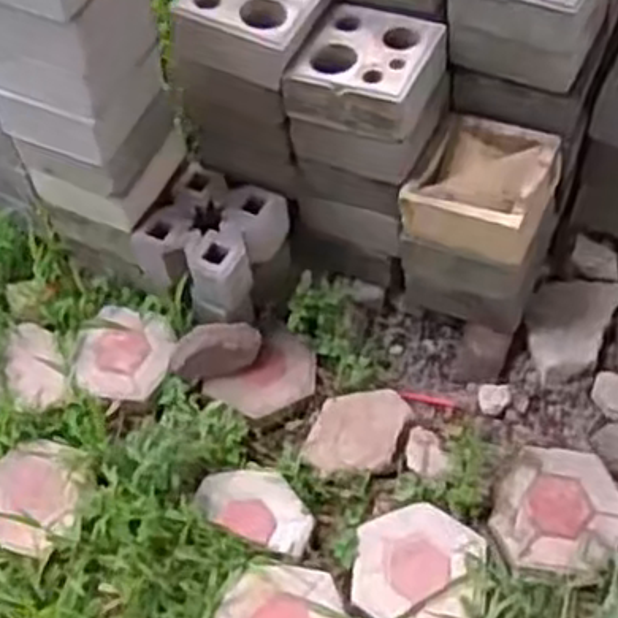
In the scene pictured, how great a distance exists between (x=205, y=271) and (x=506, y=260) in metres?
0.49

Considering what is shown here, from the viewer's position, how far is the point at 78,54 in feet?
4.63

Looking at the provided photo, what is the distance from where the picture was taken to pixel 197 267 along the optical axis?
167.2 cm

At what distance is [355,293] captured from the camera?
6.094 ft

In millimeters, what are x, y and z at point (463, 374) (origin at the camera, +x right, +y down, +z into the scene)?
(268, 114, 1770)

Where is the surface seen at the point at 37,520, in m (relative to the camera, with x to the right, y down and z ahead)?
(-0.420, 0.327, 1.556)

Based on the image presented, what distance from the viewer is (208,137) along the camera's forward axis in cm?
178.3

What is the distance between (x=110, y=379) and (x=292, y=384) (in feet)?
1.04

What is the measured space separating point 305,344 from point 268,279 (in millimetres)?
142

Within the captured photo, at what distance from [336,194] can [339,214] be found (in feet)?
0.18

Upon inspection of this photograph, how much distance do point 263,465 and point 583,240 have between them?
699 mm

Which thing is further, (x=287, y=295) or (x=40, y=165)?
(x=287, y=295)

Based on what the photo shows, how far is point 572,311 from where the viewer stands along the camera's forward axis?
1.78 metres

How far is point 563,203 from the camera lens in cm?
175.4

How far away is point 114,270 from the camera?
1.85m

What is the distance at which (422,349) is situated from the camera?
1.81 meters

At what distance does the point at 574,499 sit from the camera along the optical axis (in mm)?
1571

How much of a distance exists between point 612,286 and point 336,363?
504 mm

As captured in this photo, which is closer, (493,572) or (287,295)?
(493,572)

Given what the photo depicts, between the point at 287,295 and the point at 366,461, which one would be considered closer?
the point at 366,461

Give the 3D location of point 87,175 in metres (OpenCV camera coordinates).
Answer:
(-0.362, -0.219, 1.632)
